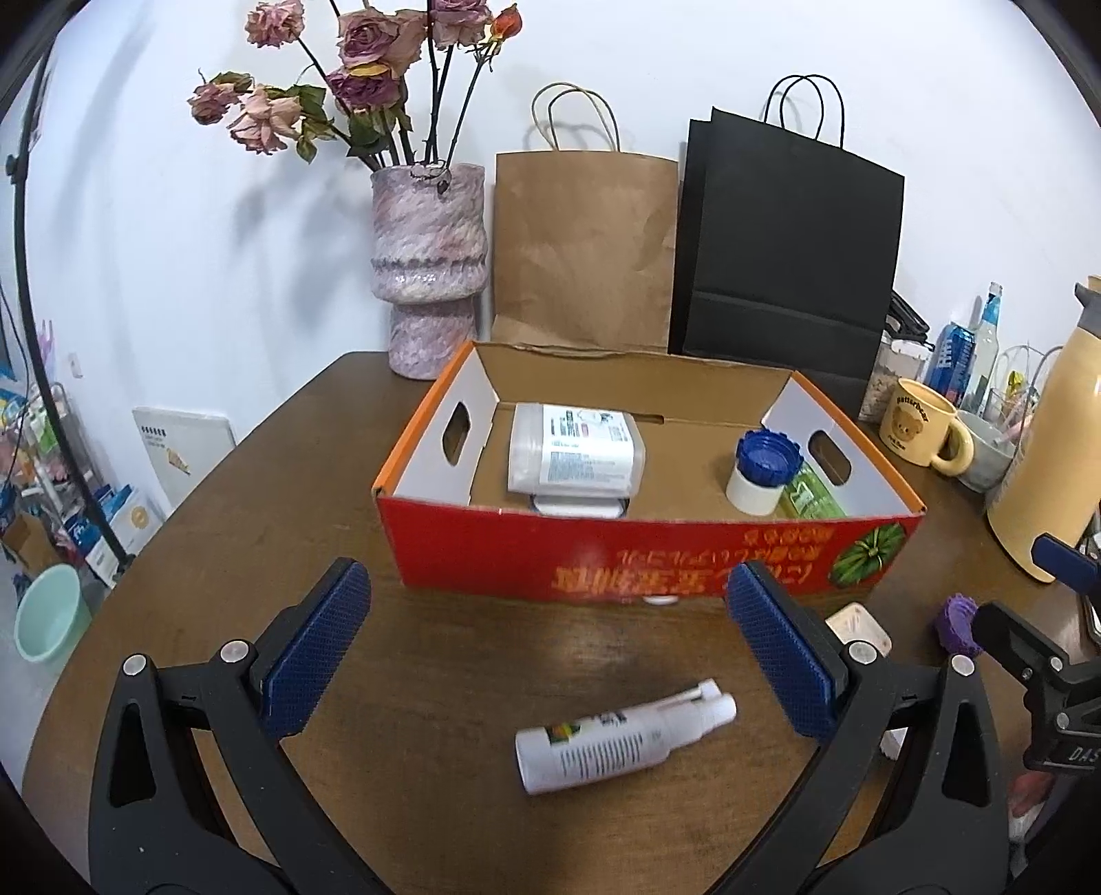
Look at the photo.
To fit around the printed white label at 586,445, the fingers should spread 5.5 cm.
As the crow flies, the printed white label at 586,445 to the white bottle at 625,741 is 16.7 cm.
